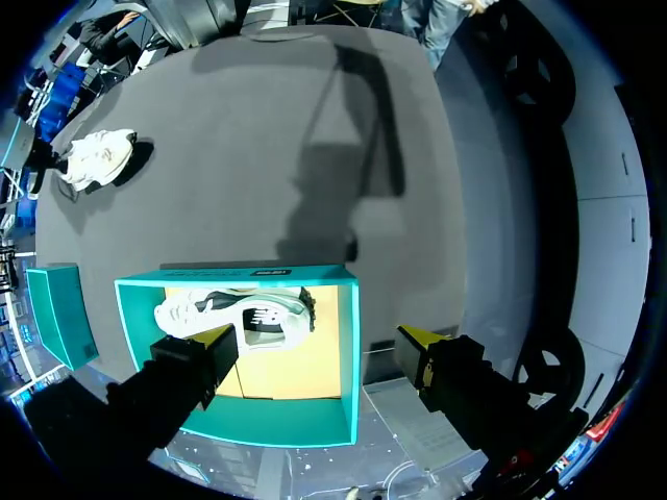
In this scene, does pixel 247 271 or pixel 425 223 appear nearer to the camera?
pixel 247 271

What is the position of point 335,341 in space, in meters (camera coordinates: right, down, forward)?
(0.016, 0.172, 0.390)

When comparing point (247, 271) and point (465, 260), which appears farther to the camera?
point (465, 260)

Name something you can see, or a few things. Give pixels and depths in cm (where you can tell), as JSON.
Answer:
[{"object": "cream-and-grey lace-up shoe", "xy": [99, 156]}, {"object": "grey-and-white sneaker", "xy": [235, 314], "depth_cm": 27.7}, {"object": "teal cardboard shoebox", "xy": [349, 355]}]

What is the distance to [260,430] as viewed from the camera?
28.9cm

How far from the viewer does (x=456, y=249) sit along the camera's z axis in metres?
0.405

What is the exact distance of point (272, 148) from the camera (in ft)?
1.207

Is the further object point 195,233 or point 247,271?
point 195,233

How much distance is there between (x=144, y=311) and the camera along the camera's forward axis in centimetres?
28.9

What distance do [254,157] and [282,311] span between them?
0.275 metres

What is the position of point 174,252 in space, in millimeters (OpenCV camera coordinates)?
(-300, 7, 363)

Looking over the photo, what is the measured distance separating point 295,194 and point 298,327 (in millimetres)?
223

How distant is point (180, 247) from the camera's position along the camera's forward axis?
1.192 ft

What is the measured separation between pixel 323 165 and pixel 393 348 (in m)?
0.380

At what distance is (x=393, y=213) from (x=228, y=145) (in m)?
0.339

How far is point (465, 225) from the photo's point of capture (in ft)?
1.331

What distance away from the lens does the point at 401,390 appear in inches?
13.94

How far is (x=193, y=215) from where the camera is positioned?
363 mm
